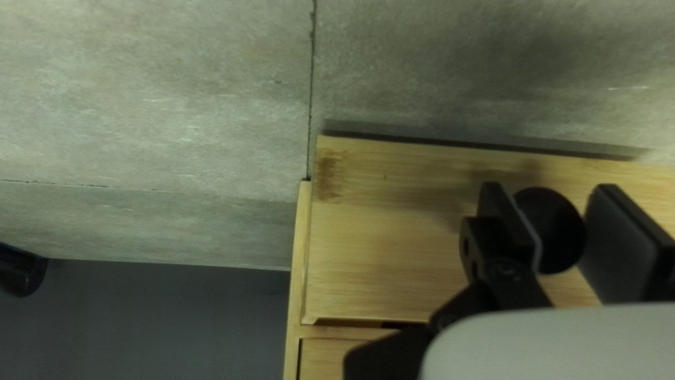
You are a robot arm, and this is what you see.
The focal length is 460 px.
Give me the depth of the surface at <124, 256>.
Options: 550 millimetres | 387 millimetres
550 millimetres
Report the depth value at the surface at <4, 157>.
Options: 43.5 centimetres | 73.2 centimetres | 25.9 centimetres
25.9 centimetres
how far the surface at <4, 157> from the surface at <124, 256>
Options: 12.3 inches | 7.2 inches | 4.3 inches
12.3 inches
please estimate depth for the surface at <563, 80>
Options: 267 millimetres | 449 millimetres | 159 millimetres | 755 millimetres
159 millimetres
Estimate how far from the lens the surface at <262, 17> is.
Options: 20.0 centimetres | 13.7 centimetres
13.7 centimetres
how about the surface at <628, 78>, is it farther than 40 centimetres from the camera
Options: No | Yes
No
